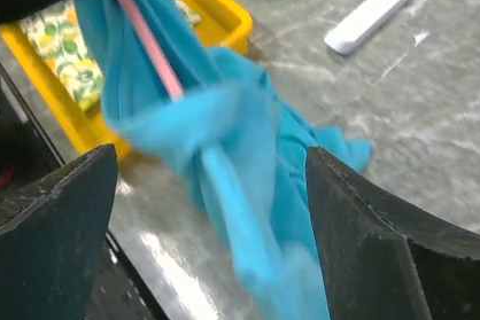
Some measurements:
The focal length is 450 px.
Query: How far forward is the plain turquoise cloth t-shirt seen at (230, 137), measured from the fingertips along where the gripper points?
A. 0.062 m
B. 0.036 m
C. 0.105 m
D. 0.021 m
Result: A
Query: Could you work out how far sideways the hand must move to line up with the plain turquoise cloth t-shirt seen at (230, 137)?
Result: 0.008 m right.
